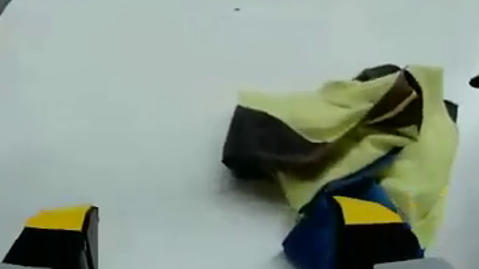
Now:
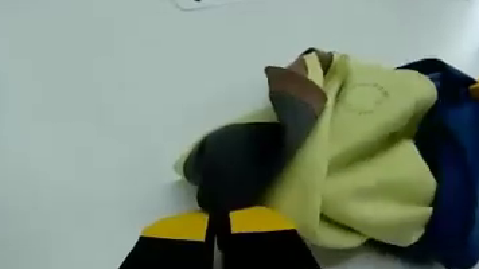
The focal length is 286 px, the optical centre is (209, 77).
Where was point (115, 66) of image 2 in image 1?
[176, 57]
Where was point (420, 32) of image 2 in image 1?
[435, 34]
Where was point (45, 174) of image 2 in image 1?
[124, 124]
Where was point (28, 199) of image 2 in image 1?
[110, 140]
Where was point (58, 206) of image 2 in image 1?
[133, 144]
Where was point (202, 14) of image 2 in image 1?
[243, 21]
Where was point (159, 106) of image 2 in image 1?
[210, 83]
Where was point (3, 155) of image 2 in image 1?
[90, 114]
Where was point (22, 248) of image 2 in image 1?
[102, 172]
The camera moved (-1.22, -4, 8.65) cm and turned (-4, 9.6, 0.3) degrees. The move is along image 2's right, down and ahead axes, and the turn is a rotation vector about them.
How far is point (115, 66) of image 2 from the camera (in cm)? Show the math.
Match in image 1: (176, 57)
Lens distortion: small
With the camera's turn undone = (176, 57) rotated by (4, -9.6, -0.3) degrees = (125, 36)
Parallax in y = 36 - 66 = -30 px
Pixels from centre = 36 - 77 = -41 px
Depth = (focal length * move down - pixels from centre * move ahead) / parallax = (286 * (-4) - (-41) * 8.65) / (-30) = (-1144 - (-354.65)) / (-30) = -789.35 / (-30) = 26.3 cm
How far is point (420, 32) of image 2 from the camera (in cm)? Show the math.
Match in image 1: (435, 34)
Lens distortion: too large to triangulate
Depth by eye ≈ 42.1 cm
